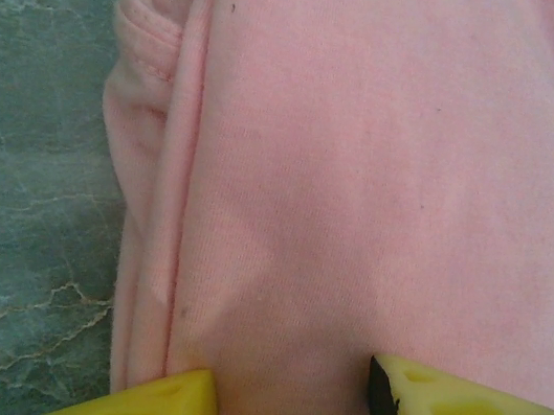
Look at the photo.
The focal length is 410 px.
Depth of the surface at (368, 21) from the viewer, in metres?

0.103m

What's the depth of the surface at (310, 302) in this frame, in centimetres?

8.7cm

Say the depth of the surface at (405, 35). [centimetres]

10.8cm

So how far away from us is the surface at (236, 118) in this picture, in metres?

0.087m

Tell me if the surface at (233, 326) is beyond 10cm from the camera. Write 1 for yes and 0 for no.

0

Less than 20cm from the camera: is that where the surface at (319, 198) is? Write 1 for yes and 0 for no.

1

